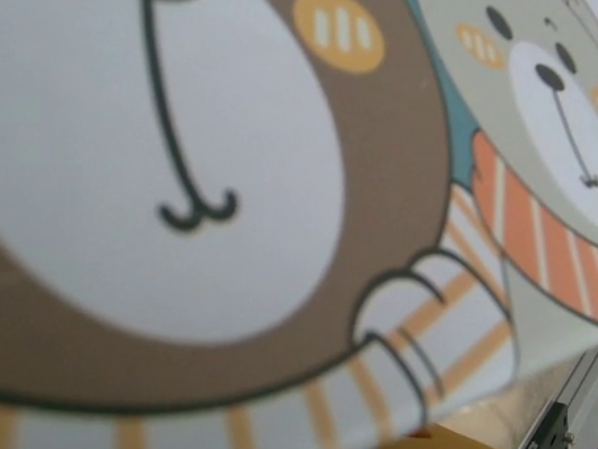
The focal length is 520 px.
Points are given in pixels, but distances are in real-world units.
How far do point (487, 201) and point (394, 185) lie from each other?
1.6cm

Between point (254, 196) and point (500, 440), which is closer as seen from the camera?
point (254, 196)

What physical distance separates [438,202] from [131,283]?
3.7 cm

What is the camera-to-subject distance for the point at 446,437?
0.075m

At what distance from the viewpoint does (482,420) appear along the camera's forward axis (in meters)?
0.361

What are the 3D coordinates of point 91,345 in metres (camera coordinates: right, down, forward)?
(-0.017, 0.010, 0.040)

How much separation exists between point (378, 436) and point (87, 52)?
0.045 metres

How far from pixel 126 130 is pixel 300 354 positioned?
0.086ft

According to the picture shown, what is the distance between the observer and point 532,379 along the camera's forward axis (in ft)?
1.428

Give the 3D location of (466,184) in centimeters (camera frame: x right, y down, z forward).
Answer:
(2.1, -0.5, 6.6)

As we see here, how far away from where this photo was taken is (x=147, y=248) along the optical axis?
4.5 cm

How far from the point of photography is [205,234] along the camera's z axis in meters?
0.047

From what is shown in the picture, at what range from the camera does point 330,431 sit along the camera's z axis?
0.151ft

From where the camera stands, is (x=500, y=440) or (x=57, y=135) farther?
(x=500, y=440)

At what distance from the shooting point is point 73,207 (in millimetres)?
43

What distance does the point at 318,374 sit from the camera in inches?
1.88

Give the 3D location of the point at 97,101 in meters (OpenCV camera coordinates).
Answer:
(-0.018, -0.011, 0.047)

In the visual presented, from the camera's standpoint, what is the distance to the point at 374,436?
0.047 metres

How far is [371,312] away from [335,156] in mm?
17

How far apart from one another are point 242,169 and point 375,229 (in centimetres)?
1.6
